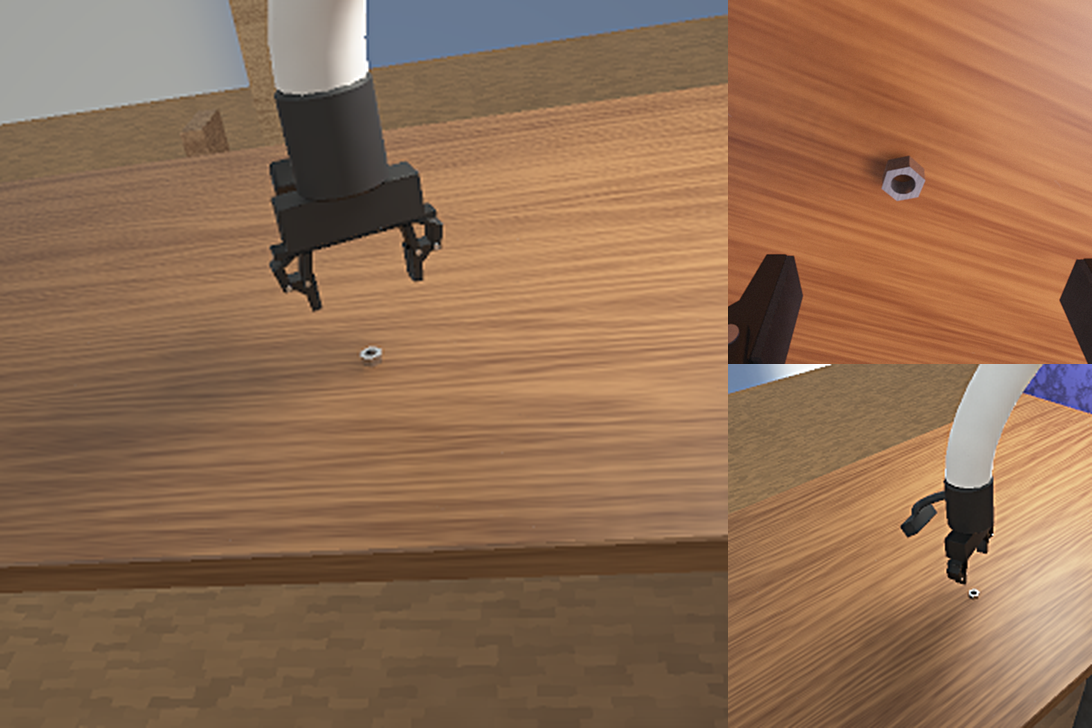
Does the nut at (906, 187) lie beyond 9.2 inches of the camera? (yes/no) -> no
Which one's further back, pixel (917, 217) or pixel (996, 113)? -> Pixel (917, 217) sits farther back.
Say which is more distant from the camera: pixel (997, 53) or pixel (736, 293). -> Pixel (736, 293) lies farther out.
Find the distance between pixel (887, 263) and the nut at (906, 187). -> About 2.2 inches.
